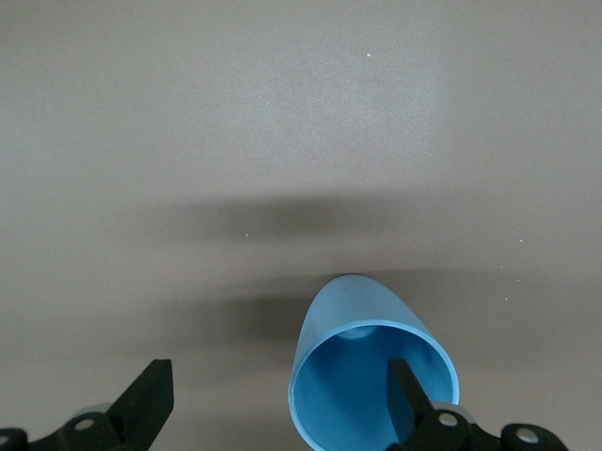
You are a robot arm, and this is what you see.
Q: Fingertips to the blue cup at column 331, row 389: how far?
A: Distance is 0.077 m.
